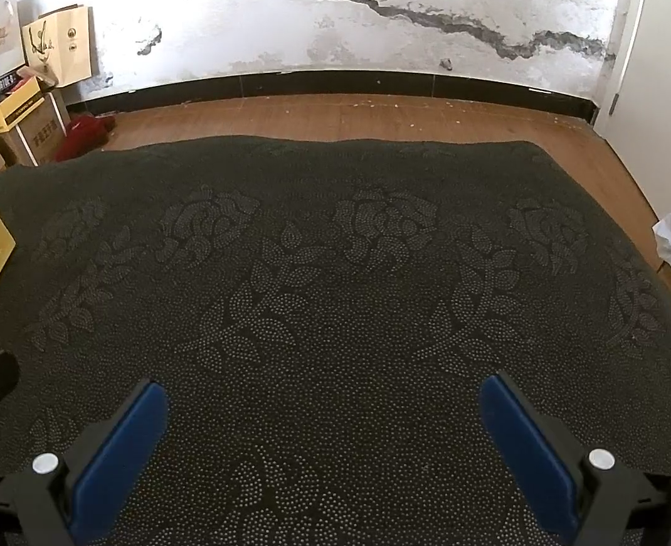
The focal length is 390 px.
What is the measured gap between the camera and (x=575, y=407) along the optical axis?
0.724 ft

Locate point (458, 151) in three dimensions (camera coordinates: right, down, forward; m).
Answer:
(0.143, -0.141, 0.416)

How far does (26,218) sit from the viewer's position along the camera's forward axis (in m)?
0.356

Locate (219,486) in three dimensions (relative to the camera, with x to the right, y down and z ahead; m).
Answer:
(-0.068, 0.127, 0.196)

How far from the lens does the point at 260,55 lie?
1.354 metres

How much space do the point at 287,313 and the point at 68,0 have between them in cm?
178.1

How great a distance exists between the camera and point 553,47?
123.8cm

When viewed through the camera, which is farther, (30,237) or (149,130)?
(149,130)

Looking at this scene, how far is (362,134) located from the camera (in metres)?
1.273

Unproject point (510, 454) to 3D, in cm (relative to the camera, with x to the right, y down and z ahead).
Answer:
(4.6, 4.7, 8.5)

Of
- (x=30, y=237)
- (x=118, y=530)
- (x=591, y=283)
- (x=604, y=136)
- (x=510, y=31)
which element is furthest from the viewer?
(x=604, y=136)

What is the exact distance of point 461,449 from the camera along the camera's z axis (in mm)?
210

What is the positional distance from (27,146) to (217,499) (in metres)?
1.557

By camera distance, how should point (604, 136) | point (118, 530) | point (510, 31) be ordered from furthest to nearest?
point (604, 136)
point (510, 31)
point (118, 530)

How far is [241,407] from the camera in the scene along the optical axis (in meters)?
0.229

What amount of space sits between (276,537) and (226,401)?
0.304ft

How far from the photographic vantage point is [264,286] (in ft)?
0.956

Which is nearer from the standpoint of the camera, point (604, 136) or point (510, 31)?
point (510, 31)

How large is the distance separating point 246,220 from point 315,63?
1.321 metres

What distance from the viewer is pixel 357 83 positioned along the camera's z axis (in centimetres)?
144.4

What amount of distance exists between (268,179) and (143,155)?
18.1 cm

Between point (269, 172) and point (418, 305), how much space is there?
21.0 centimetres

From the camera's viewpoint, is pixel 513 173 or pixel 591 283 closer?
pixel 591 283
